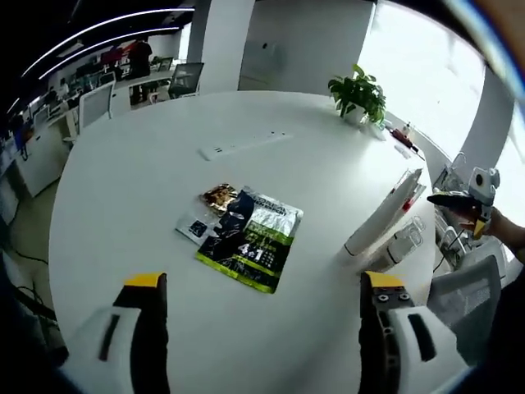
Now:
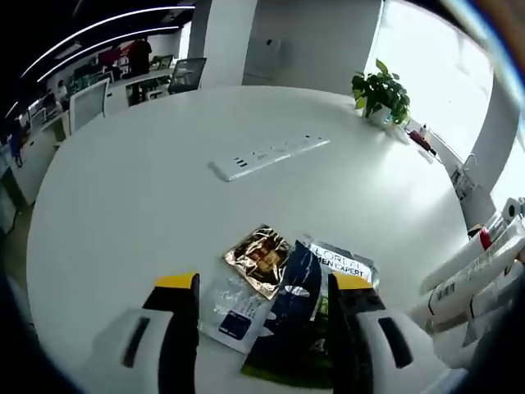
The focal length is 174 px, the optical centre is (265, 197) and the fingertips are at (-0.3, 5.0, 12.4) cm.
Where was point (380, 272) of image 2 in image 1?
[304, 218]
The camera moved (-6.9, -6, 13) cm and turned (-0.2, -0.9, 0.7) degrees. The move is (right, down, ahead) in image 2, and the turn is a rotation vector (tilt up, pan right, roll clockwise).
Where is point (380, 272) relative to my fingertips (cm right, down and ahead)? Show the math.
In image 1: (304, 218)
Lens distortion: too large to triangulate
Depth ≈ 16.8 cm
Right of the camera ≈ 14.4 cm
Down from the camera ≈ 9.4 cm
From the fingertips = (right, down, depth) − fingertips = (14.4, 9.4, 16.8) − (-0.3, 5.0, 12.4) = (14.7, 4.4, 4.4) cm
Would closing now pinch that exact spot? no
